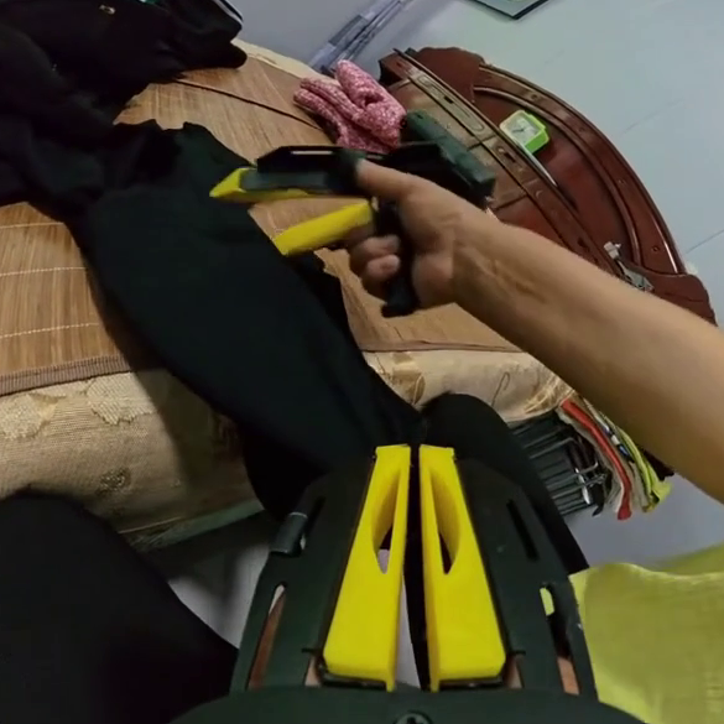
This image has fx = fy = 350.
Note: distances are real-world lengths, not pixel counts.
The vector from pixel (260,663) to pixel (625,191) has a length of 150.8 centimeters.
From where the picture was taken, pixel (453,396) is about 45.4 centimeters away.
The photo places pixel (306,600) at a depth of 6.2 centimeters.
Comparing pixel (625,191) and pixel (474,349), the more distant object is pixel (625,191).
Going straight from pixel (306,600) to pixel (536,397) covers 86.8 centimeters.
In this image, the depth of pixel (581,162) is roughly 108.7 centimeters.
